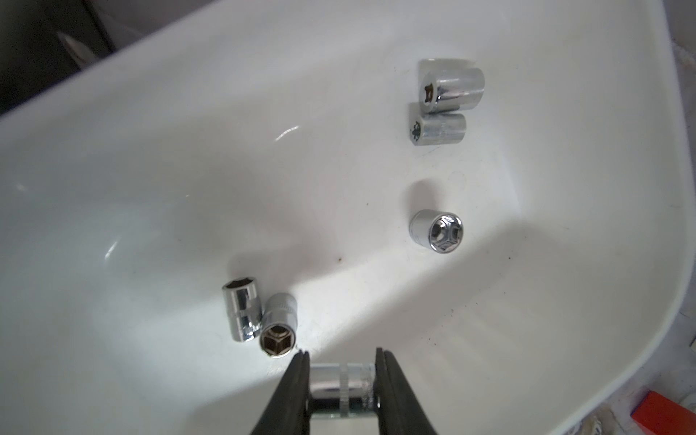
Prompt: Give me a length estimate for the small chrome socket located at [436, 228].
Response: about 2.6 cm

Prompt: Say how far the short socket located at [450, 89] is from the small chrome socket located at [436, 228].
Response: about 6.1 cm

Prompt: Guess the length of the short socket located at [450, 89].
Response: about 3.0 cm

